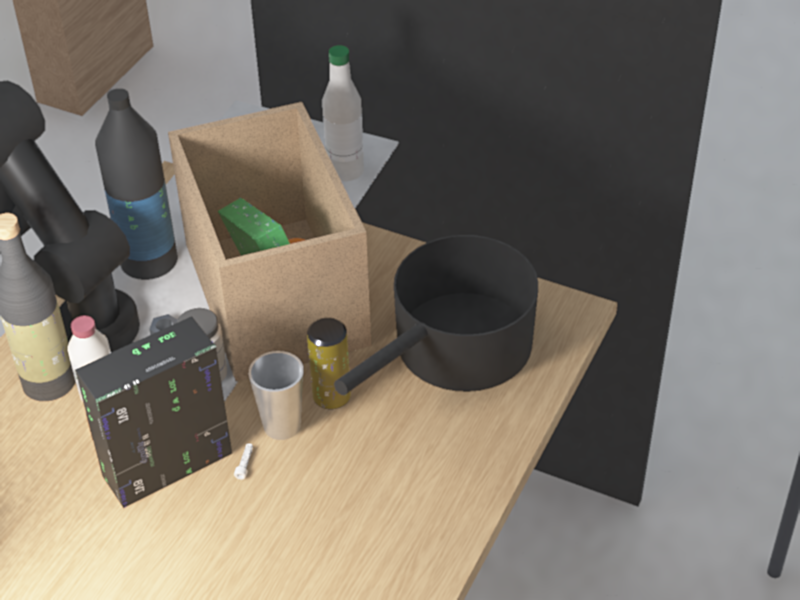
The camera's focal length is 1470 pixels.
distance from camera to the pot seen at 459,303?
2.15 metres
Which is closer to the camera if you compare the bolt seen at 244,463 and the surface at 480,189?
the bolt seen at 244,463
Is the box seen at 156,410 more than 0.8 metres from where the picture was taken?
yes
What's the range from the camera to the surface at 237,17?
4.23 metres
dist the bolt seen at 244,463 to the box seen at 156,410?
0.17 metres
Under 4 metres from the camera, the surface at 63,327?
yes
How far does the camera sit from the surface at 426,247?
2.08 metres
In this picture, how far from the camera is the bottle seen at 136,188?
2.08 metres
